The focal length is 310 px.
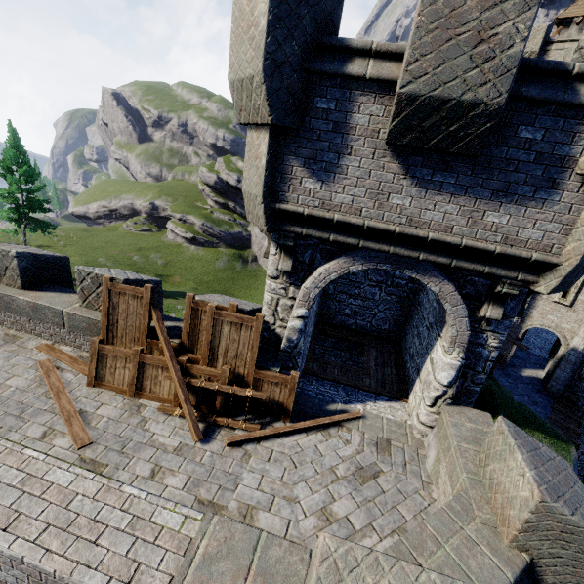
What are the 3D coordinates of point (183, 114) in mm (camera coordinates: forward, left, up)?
(77301, 26818, 43823)

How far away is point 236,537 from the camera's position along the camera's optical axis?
3.71 m

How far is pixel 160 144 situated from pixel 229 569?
91.0 m

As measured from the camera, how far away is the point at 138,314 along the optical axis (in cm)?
694

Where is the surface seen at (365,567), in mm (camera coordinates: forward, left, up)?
(2795, -660, -2455)

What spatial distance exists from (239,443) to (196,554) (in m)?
2.56

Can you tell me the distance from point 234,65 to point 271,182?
6.32 ft

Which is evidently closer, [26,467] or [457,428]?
[26,467]

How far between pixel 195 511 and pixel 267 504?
160 centimetres

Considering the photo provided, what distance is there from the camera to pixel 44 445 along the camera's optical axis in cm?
551

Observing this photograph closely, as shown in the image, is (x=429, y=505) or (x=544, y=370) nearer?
(x=429, y=505)

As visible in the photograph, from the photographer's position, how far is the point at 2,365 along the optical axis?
7062 millimetres

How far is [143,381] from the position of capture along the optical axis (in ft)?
22.2

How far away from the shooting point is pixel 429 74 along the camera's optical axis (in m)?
3.99

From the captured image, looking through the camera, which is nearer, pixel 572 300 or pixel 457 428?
pixel 457 428

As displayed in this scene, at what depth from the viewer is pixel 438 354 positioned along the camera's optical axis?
6442 mm

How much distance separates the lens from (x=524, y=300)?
19.2ft

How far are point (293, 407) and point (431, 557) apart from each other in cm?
376

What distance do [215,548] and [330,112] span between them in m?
6.05

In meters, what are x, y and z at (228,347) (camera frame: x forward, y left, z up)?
(6.63, 1.34, -1.16)

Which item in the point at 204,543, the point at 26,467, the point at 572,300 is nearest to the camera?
the point at 204,543

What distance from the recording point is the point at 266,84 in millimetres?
4514

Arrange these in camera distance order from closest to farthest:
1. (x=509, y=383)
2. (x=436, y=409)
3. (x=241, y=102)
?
(x=241, y=102), (x=436, y=409), (x=509, y=383)
